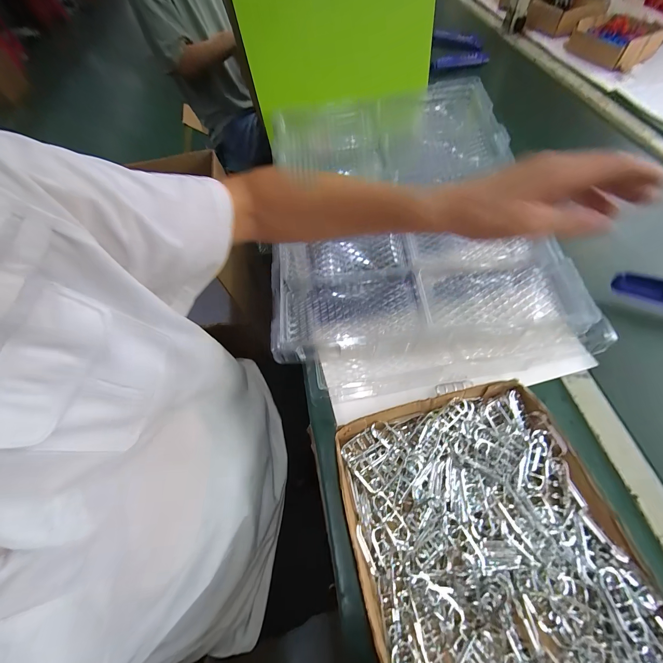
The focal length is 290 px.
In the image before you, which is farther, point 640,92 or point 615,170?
point 640,92

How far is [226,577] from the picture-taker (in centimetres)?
35.5

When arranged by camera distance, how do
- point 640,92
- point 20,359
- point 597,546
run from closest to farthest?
point 20,359
point 597,546
point 640,92

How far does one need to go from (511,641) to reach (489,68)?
1174 millimetres

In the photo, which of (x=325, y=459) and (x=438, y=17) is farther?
(x=438, y=17)

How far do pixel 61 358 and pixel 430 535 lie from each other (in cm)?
37.5

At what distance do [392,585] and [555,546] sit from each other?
172 millimetres

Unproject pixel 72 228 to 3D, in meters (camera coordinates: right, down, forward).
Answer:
(-0.180, -0.071, 0.203)

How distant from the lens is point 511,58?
0.776m

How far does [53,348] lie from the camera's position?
21.4 cm

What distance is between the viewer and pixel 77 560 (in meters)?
0.227

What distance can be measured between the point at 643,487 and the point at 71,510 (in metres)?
0.571

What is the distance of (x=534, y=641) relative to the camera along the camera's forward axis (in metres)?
0.272

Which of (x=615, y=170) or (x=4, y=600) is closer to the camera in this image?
(x=4, y=600)

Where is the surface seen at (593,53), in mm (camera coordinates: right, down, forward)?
(636, -675, 711)

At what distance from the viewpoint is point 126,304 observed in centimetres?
24.9

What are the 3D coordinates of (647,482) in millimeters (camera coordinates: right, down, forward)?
(362, 172, 335)

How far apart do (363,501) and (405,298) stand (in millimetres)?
270

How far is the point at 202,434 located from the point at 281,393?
1.275ft

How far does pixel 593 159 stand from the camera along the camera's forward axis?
22.2 centimetres

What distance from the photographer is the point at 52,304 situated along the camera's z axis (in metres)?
0.205

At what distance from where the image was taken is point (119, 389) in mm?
263

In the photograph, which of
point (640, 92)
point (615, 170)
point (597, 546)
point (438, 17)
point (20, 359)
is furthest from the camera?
point (438, 17)
